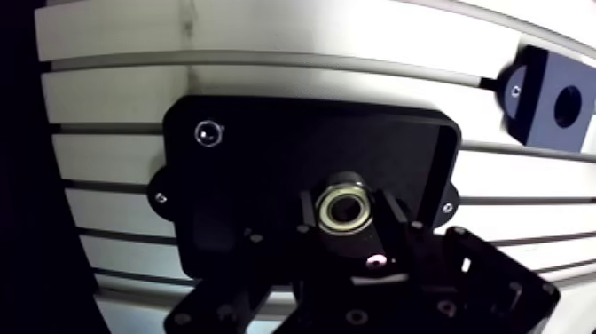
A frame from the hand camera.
A grasp on the small round stud located at column 209, row 133 requires a jaw opening of about 18 millimetres.
distance from the small round stud located at column 209, row 133 to the black flat tray located at column 265, row 160 is roughly 41 millimetres
